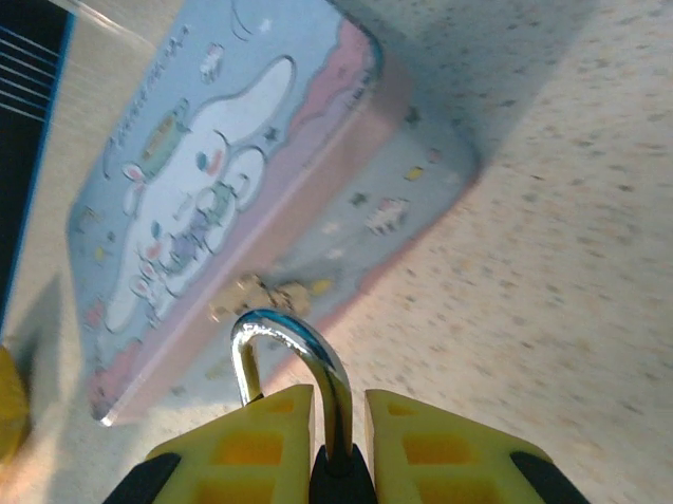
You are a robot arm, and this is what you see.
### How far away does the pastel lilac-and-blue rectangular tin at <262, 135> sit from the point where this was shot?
around 12.6 cm

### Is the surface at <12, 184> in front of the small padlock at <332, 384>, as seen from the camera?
no

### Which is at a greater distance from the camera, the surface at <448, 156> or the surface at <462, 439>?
the surface at <448, 156>

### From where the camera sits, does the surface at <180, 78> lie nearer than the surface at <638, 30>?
no

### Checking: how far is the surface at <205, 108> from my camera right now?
around 15.1 cm

